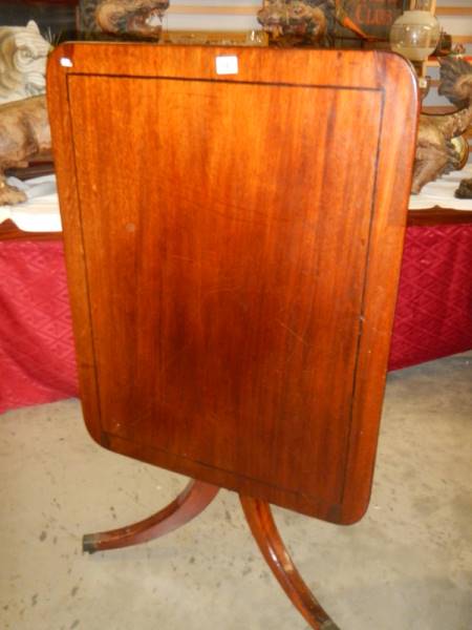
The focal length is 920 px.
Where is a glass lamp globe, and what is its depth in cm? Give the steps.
Location: (414, 35)
Edges: (403, 56), (428, 11)
Size in the image = sqrt((428 - 403)^2 + (56 - 11)^2) = 51 px
True size: about 17.0 cm
Depth = focal length * true size / size in the image = 920 * 17.0 / 51 = 306.7 cm
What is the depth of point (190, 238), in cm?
183.4
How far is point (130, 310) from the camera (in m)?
1.946
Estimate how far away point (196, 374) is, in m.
1.948
